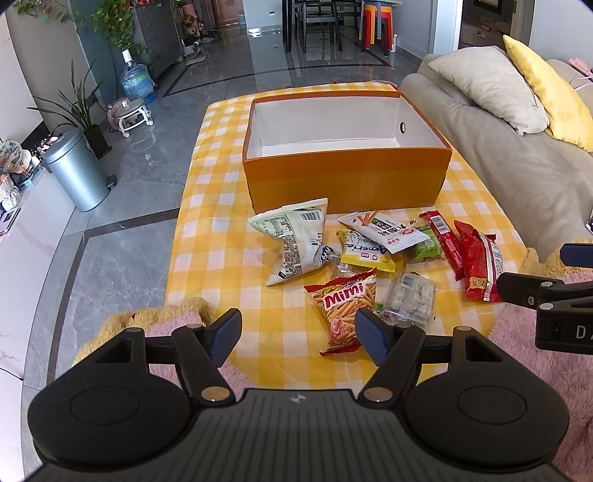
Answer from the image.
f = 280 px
Ranking the point at [93, 150] and the point at [368, 86] by depth, the farther comes out as the point at [93, 150].
Ranking the point at [273, 23] and the point at [182, 174] by depth, the farther comes out as the point at [273, 23].
Ranking the point at [151, 220] and the point at [533, 284] by depth, the farther comes out as the point at [151, 220].
The point at [481, 310] is at a depth of 30.4 cm.
